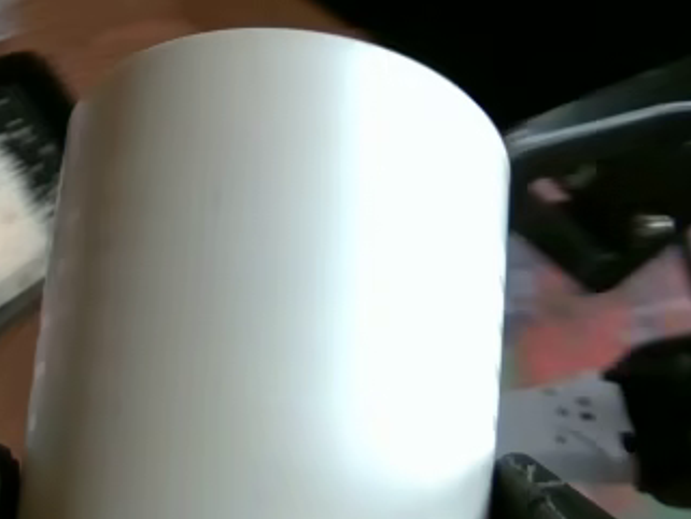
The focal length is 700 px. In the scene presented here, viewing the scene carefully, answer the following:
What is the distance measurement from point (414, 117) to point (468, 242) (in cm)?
1.8

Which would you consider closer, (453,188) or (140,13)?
(453,188)

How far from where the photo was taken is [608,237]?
0.552 ft

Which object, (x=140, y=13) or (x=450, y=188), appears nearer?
(x=450, y=188)

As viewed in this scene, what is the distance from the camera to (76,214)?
0.090 metres

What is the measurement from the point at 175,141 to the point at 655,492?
1.475 feet

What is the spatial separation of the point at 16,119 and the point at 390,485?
2.030 feet

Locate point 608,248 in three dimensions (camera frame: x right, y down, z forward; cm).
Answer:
(5.9, -0.3, 16.9)

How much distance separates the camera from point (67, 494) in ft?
0.255

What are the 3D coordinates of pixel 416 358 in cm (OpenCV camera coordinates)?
(0.8, 1.2, 8.5)

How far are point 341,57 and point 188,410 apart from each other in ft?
0.157

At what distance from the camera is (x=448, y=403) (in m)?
0.087

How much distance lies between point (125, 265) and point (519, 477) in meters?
0.055

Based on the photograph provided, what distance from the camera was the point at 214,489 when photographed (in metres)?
0.074

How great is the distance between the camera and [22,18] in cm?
65.6

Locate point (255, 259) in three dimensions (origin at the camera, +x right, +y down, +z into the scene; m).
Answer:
(-0.011, 0.000, 0.080)

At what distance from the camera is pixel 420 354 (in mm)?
85

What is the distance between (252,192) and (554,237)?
0.094 m

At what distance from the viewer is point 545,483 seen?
87 millimetres

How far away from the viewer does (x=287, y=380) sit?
0.077 metres
